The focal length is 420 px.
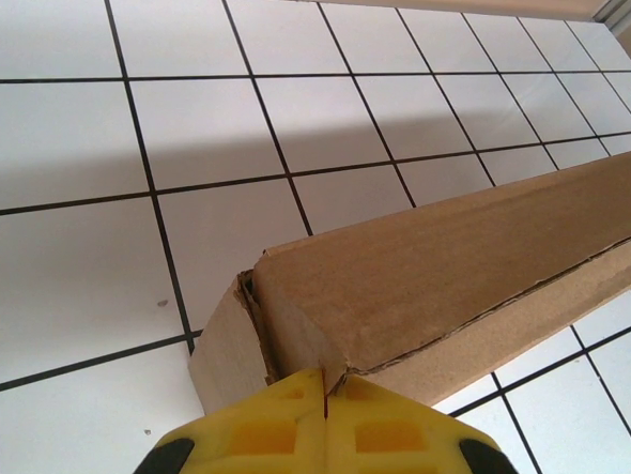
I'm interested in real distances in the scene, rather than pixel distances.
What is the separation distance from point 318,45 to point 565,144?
294mm

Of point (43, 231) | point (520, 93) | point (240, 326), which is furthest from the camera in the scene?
point (520, 93)

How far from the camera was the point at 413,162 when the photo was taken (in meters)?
0.377

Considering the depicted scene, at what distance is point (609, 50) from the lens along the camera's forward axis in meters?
0.607

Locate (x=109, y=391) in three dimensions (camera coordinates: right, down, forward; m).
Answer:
(-0.111, 0.083, 0.226)

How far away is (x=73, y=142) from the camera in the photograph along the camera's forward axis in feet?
0.920

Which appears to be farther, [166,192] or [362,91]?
[362,91]

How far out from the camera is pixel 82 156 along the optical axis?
0.914ft

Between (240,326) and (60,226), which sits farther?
(60,226)

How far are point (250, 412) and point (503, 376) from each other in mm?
291

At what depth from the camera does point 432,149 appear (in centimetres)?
39.3

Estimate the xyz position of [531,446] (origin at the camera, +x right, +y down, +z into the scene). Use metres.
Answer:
(0.151, 0.147, 0.292)

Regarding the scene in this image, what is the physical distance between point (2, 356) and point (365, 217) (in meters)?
0.245

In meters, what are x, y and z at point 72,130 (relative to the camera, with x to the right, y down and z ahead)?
(-0.165, -0.072, 0.285)

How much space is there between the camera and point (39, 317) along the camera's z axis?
0.230 metres

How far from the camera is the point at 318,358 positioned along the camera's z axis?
0.314 ft

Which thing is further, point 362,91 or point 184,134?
point 362,91

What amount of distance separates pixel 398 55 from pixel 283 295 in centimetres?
40.4

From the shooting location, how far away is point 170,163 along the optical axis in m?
0.298

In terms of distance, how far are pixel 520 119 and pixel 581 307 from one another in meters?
0.365

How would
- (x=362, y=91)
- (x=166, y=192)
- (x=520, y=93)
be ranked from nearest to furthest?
(x=166, y=192) → (x=362, y=91) → (x=520, y=93)

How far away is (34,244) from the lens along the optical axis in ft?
0.806

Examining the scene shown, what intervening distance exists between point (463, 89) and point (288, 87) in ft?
0.659
